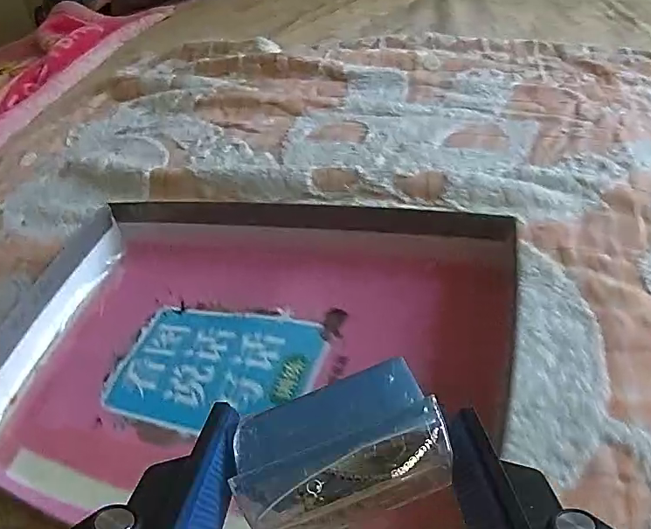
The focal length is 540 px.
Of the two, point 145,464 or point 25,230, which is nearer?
point 145,464

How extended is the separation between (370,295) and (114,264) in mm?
203

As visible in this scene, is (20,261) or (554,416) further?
(20,261)

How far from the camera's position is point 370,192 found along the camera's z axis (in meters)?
0.392

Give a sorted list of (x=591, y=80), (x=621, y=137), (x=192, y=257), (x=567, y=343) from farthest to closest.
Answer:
(x=591, y=80)
(x=621, y=137)
(x=192, y=257)
(x=567, y=343)

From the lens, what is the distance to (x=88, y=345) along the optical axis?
33.1 cm

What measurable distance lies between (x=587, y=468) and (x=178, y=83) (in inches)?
24.61

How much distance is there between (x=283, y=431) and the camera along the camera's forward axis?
103mm

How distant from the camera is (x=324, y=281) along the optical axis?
0.334m

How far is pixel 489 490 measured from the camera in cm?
8.5

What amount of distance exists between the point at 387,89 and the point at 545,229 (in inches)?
10.58

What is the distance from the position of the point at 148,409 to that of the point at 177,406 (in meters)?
0.018

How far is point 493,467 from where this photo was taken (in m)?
0.090

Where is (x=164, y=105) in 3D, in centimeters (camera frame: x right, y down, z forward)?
(-19.6, -19.4, 61.4)

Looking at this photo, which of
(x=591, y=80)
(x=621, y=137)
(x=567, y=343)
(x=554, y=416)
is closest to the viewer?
(x=554, y=416)

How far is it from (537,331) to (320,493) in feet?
0.710

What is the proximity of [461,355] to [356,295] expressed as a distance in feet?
0.253

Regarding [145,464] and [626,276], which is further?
[626,276]

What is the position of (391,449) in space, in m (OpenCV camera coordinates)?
(0.013, 0.035, 0.098)

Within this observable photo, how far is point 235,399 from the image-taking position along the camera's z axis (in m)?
0.275

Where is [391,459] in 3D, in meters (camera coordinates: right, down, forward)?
(0.013, 0.038, 0.098)

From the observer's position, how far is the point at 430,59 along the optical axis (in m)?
0.586

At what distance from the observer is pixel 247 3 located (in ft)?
3.375
